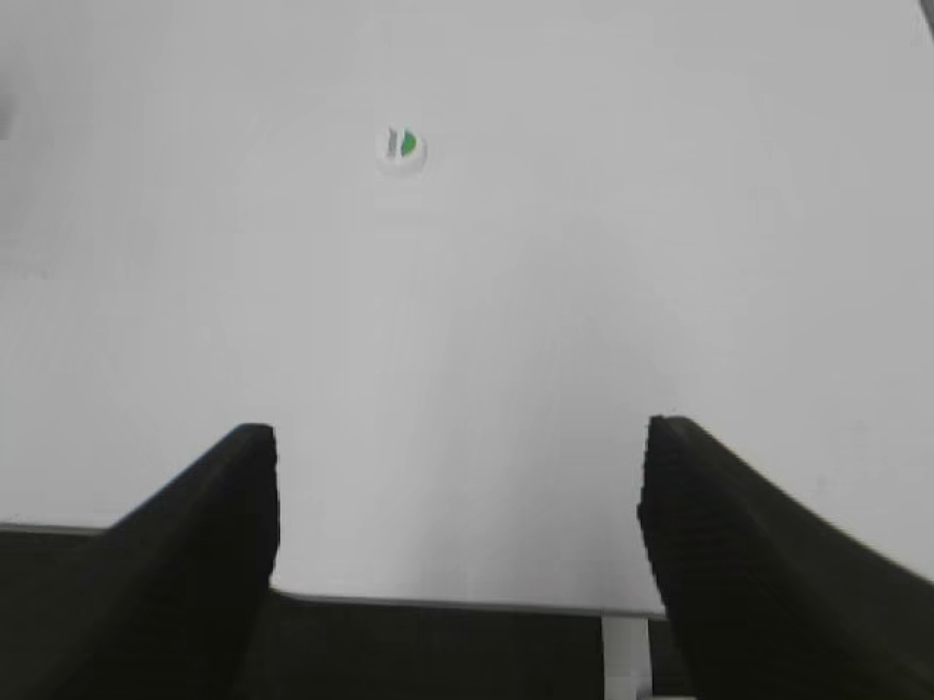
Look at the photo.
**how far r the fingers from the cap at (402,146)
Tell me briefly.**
Estimated at 33.3 centimeters.

